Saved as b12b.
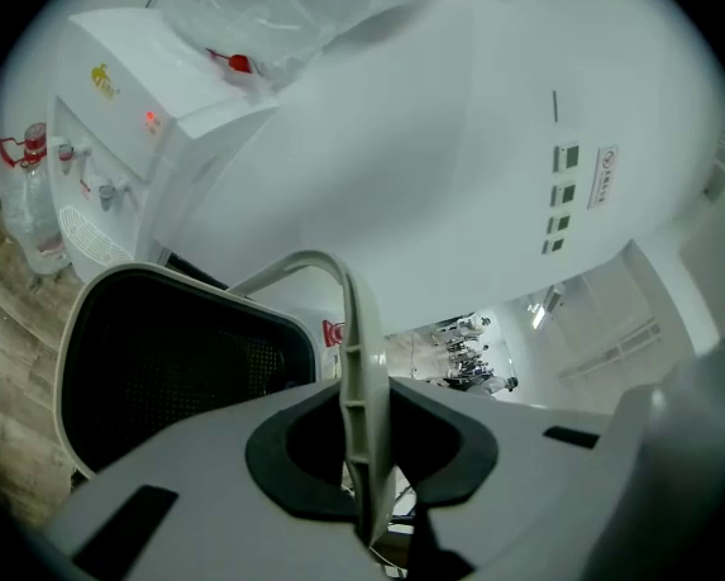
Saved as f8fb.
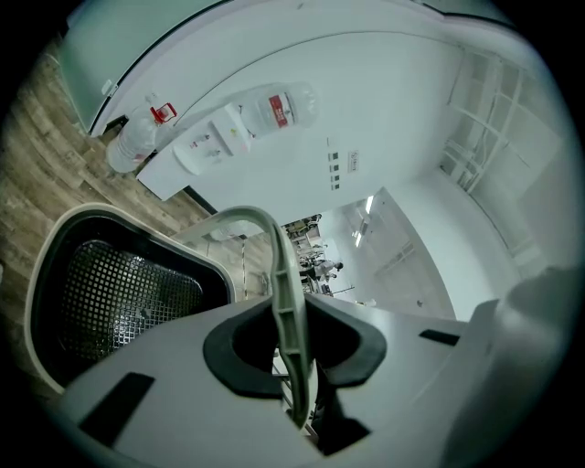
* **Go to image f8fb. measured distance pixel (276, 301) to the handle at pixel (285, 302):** 6 mm
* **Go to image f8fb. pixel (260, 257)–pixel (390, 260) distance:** 3844 mm
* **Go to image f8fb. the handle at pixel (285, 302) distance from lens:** 89 mm
